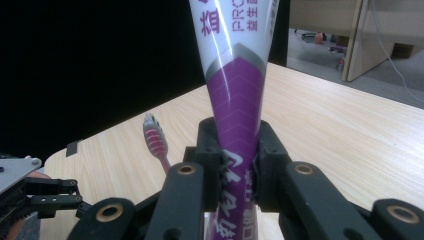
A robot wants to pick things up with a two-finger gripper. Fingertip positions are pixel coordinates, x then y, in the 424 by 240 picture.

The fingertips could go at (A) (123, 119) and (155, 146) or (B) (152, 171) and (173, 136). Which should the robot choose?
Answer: B

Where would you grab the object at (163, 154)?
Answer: [[144, 151], [186, 153]]

